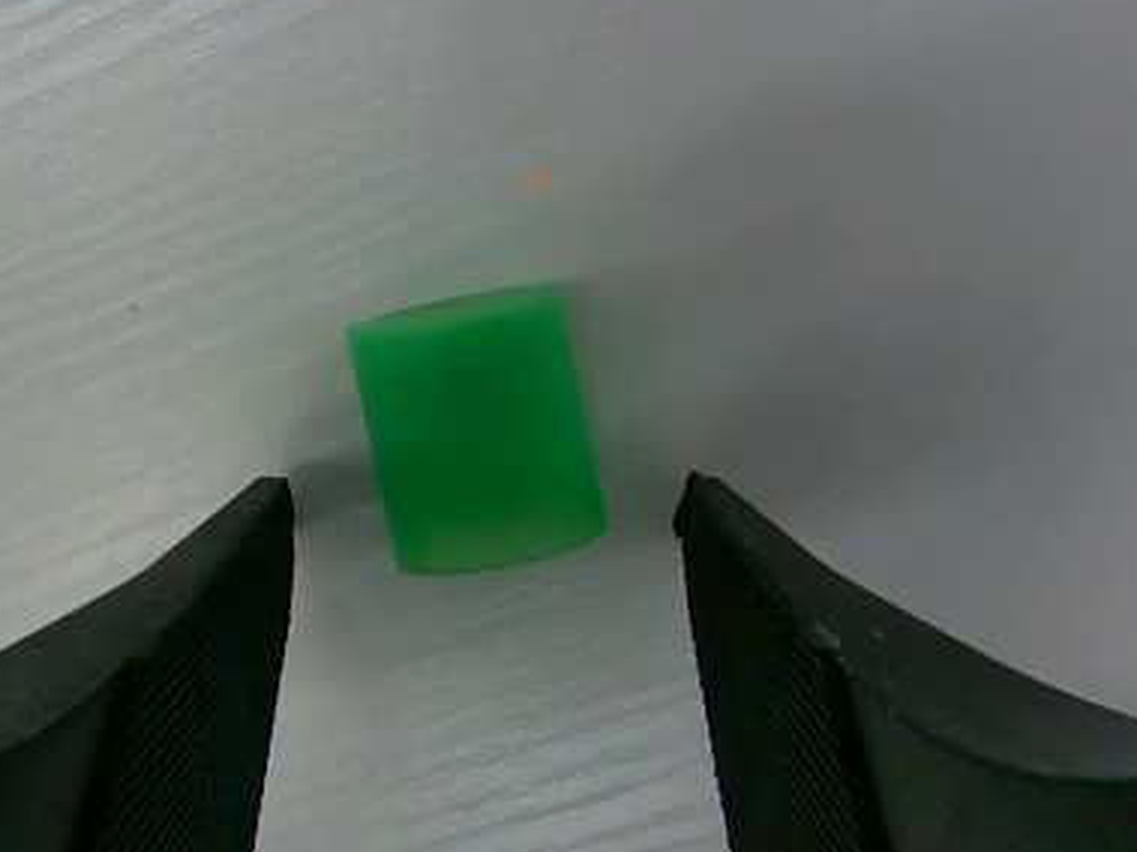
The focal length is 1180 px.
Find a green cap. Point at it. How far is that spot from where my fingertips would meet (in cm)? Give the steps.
Where the fingertips would meet: pixel (483, 512), depth ≈ 14.9 cm
Green cap: pixel (466, 382), depth ≈ 13.5 cm
Forward = object depth − fingertip depth = 13.5 − 14.9 = -1.4 cm
Right of the fingertips ≈ -0.2 cm
Down from the fingertips ≈ -1.7 cm
Straight-line distance = √(forward² + right² + down²) = √((-1.4)² + (-0.2)² + (-1.7)²) = 2.2 cm
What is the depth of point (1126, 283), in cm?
14.5
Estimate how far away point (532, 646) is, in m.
0.157
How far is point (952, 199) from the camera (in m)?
0.142
